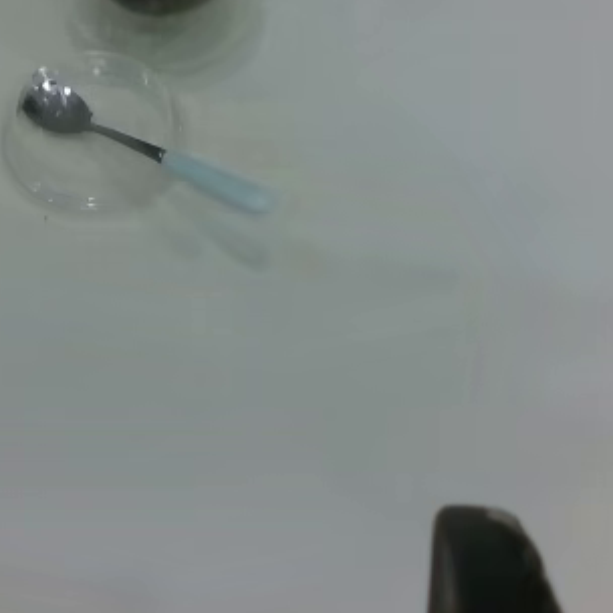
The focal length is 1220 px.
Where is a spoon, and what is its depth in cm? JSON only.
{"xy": [53, 103], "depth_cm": 58.1}
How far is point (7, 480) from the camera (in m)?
0.49
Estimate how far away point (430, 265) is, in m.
0.55
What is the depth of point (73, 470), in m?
0.49
